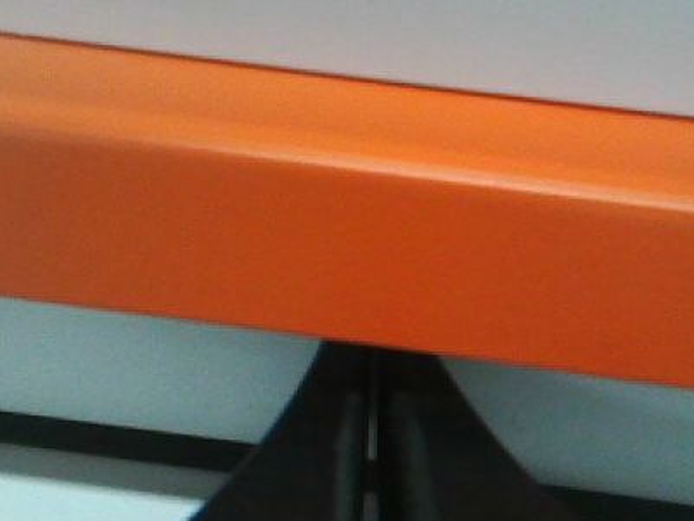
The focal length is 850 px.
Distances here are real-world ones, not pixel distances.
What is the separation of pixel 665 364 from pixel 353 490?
3.5 cm

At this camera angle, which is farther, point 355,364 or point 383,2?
point 355,364

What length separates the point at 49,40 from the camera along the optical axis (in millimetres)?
99

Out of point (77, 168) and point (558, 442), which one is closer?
point (77, 168)

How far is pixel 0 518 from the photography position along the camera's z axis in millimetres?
134

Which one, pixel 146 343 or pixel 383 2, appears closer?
pixel 383 2

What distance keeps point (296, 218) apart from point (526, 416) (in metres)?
0.062

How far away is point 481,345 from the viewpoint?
0.084m

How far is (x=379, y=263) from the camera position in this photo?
0.083 m

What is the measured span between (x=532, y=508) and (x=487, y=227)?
2.6 centimetres

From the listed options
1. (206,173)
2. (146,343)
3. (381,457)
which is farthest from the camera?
(146,343)

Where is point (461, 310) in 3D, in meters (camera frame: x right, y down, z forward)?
(0.011, 0.005, 0.083)

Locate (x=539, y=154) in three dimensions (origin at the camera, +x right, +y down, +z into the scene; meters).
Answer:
(0.019, -0.010, 0.083)

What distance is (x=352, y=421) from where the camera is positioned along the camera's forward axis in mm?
96

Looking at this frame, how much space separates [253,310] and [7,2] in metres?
0.046

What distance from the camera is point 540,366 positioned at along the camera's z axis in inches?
3.44

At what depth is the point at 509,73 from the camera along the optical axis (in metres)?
0.091

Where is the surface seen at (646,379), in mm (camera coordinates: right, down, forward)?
(29, 11, 84)

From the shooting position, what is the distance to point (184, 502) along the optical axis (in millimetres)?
139

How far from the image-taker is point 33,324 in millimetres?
131

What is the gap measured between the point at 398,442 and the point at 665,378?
0.099 ft

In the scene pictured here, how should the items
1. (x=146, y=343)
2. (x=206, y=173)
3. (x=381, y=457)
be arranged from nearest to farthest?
1. (x=206, y=173)
2. (x=381, y=457)
3. (x=146, y=343)

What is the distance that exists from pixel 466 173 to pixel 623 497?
7.8cm
